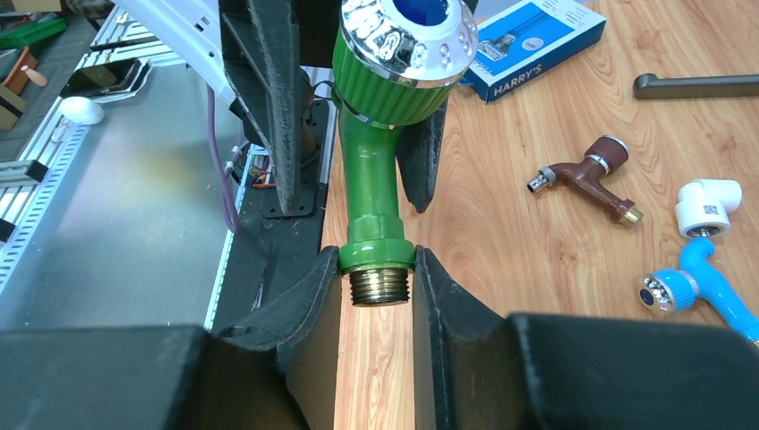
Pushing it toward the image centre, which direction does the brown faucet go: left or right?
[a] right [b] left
[b]
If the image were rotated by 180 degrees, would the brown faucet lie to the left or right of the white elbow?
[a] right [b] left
[a]
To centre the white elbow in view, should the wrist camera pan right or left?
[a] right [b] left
[a]
